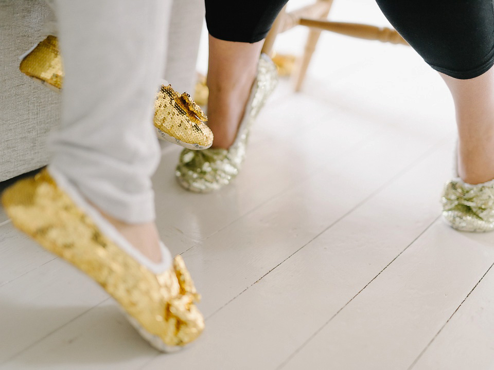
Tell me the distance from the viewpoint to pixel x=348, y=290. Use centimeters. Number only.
85.0
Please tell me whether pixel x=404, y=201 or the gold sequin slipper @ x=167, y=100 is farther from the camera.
pixel x=404, y=201
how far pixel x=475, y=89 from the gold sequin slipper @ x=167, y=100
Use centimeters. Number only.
35.6
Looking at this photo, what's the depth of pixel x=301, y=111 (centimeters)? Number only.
128.3
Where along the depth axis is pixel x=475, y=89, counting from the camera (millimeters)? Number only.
892
